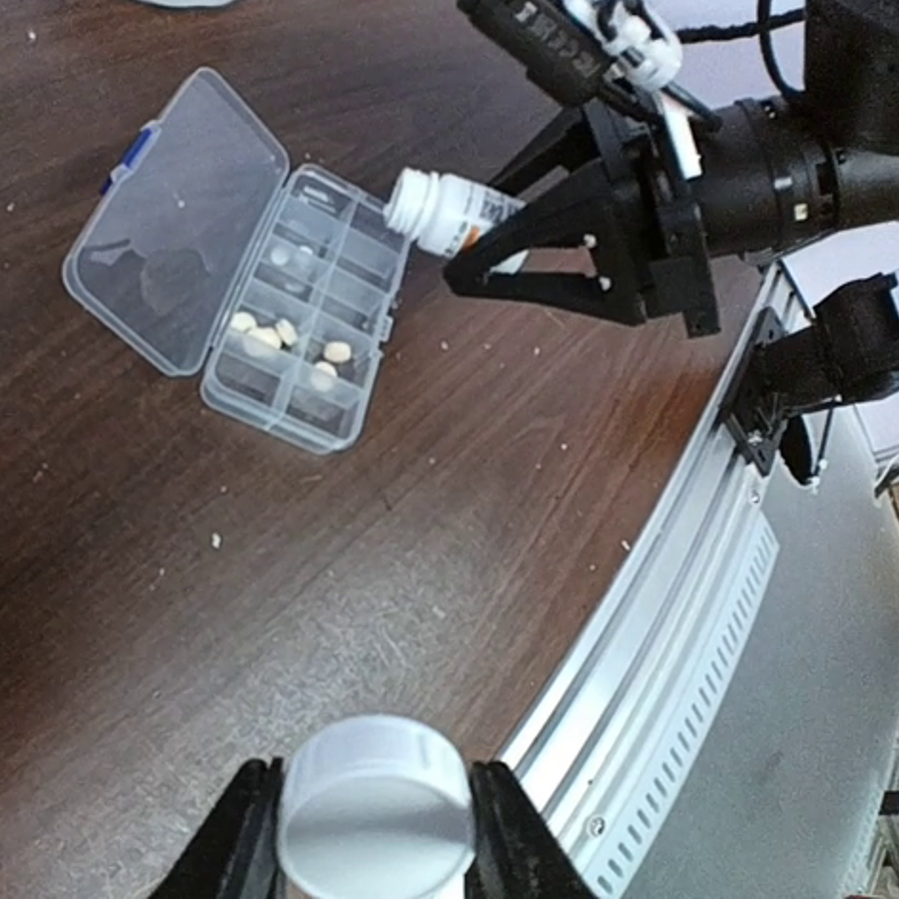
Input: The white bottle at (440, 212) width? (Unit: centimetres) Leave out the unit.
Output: 4.0
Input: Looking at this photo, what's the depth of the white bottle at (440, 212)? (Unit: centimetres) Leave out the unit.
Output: 23.1
